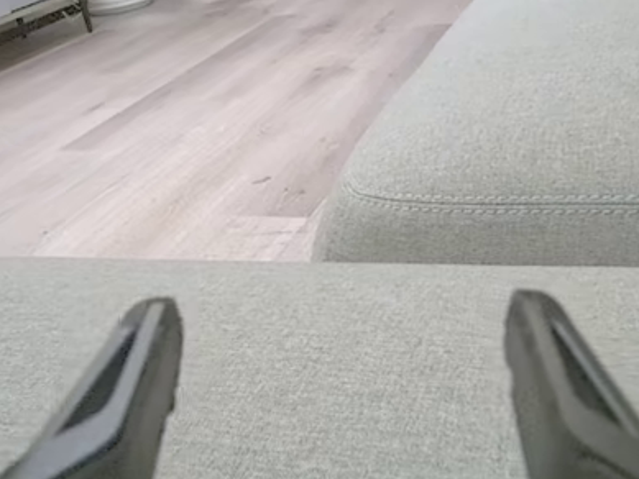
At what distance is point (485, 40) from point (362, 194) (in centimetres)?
23.4

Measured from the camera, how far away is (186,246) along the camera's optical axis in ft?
4.079

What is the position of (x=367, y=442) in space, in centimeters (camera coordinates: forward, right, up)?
(22.6, 1.3, -5.7)

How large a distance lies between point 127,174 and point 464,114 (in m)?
1.127

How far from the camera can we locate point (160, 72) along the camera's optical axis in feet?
7.415

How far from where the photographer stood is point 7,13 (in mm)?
2560

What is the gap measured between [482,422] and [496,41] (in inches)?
19.54

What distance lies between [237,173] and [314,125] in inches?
9.79

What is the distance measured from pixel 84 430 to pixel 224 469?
14.9cm

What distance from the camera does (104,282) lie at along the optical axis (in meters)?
0.365

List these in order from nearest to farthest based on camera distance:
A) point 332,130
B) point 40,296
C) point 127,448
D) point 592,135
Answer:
point 127,448 < point 40,296 < point 592,135 < point 332,130

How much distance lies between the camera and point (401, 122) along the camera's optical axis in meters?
0.571

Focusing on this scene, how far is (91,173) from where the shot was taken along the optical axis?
1.616 metres

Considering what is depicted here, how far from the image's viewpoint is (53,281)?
374 mm

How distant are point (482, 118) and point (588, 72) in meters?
0.085

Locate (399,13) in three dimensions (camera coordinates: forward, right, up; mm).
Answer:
(2436, 242, 675)

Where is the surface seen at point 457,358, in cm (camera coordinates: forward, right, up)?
(26.1, 4.5, -3.9)

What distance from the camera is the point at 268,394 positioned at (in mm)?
255

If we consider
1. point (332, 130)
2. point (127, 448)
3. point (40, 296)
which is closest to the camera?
point (127, 448)

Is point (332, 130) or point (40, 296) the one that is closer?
point (40, 296)

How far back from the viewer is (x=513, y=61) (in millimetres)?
599
